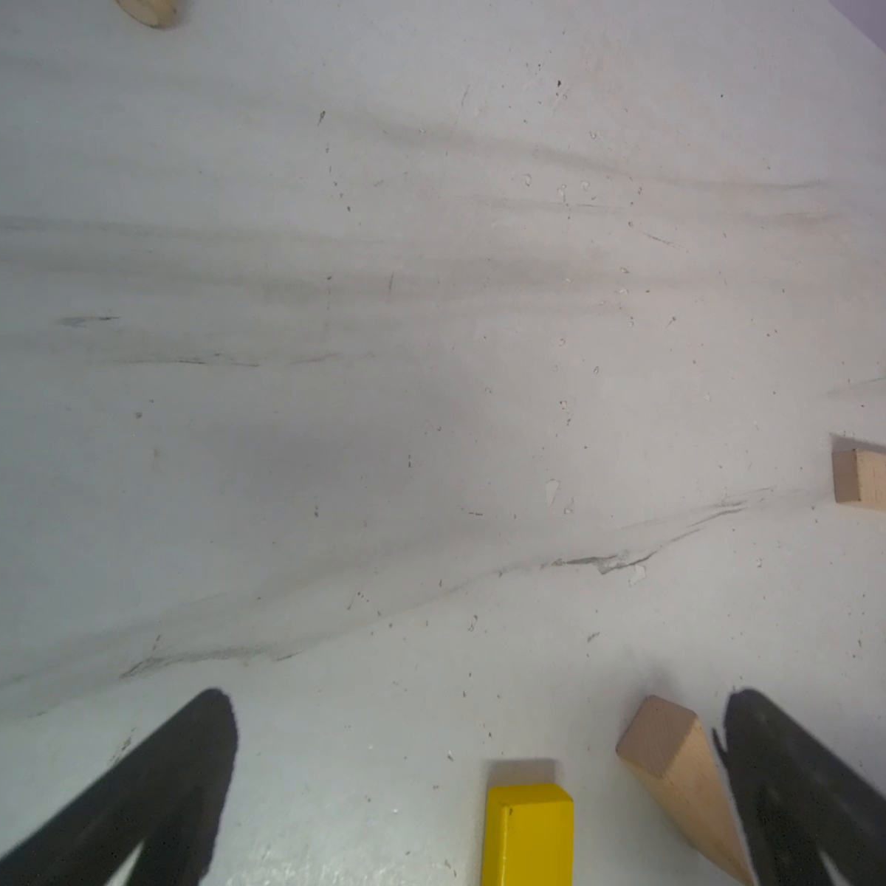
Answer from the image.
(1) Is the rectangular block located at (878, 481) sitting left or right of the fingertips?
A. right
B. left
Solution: A.
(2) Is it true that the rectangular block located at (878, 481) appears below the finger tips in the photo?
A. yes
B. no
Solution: B.
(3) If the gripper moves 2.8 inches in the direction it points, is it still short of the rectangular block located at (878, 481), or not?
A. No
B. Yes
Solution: B.
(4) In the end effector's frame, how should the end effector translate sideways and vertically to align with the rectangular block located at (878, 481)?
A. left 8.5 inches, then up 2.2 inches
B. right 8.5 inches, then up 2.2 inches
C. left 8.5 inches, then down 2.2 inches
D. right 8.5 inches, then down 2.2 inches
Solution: D.
